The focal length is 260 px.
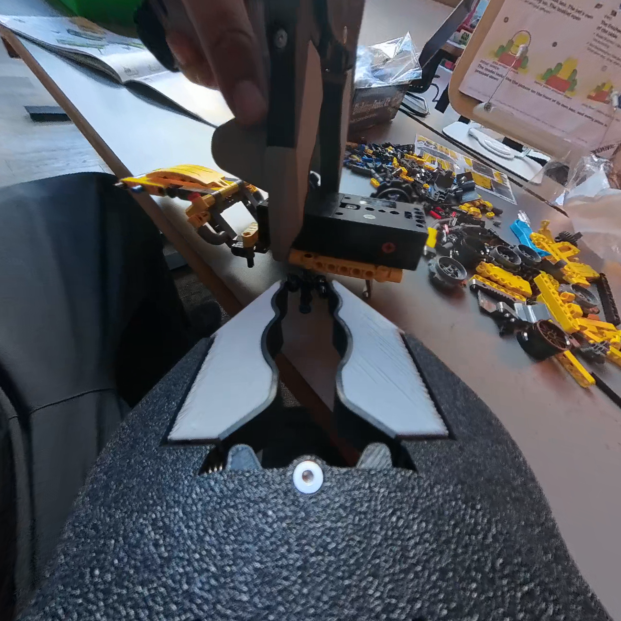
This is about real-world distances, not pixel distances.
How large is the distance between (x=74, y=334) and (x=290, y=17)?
265mm

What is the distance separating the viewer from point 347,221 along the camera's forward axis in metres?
0.155

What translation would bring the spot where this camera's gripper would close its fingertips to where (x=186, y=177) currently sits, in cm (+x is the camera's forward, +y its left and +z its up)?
(3.2, 8.7, 8.0)

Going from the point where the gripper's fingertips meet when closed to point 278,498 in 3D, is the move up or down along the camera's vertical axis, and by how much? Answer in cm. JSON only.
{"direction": "down", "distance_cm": 4.9}

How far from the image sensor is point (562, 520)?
15.2cm

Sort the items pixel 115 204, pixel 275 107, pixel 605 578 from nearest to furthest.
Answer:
pixel 275 107 → pixel 605 578 → pixel 115 204

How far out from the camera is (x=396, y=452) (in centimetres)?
6.3

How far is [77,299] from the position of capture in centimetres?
23.6

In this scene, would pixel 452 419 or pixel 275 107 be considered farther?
pixel 275 107

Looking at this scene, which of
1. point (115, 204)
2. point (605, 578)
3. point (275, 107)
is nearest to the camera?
point (275, 107)

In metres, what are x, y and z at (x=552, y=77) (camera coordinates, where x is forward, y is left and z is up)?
(0.424, -0.393, 0.378)

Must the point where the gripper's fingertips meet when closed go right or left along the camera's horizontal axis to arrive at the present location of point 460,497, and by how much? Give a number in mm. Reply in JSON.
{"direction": "right", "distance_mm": 29}

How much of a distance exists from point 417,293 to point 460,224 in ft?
0.547

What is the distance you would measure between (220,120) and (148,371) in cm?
30.6

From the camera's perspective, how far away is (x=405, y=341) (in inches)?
3.66

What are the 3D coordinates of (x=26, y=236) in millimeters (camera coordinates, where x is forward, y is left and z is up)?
(247, 269, 70)

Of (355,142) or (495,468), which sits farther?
(355,142)

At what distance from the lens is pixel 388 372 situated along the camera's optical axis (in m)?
0.081

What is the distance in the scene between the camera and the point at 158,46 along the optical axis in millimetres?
145

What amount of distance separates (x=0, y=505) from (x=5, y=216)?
0.262 m

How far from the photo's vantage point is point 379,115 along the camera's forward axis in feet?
1.448

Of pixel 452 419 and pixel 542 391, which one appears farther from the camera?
pixel 542 391

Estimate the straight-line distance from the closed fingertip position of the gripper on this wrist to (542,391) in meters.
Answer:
0.206

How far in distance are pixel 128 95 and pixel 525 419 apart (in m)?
0.503

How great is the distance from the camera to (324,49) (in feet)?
0.421

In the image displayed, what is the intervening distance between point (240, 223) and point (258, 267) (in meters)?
0.051

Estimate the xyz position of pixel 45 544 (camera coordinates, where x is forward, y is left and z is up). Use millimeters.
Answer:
(151, 154, -136)
